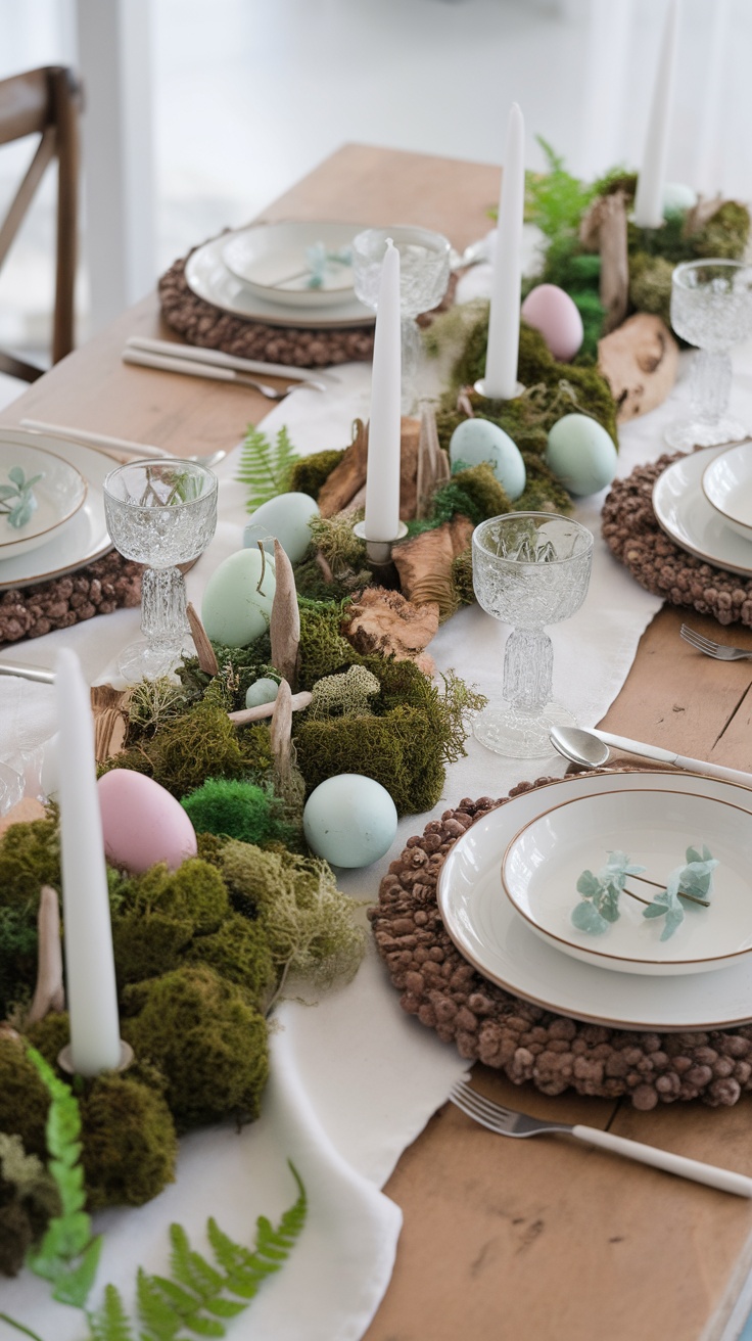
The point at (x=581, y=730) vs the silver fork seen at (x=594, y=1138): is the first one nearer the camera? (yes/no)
no
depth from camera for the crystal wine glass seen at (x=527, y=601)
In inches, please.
62.1 in
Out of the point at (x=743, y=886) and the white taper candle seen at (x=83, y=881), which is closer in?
the white taper candle seen at (x=83, y=881)
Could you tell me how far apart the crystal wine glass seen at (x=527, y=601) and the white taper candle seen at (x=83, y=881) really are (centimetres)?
51.5 cm
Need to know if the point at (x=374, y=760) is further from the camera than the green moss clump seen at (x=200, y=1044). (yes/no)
yes
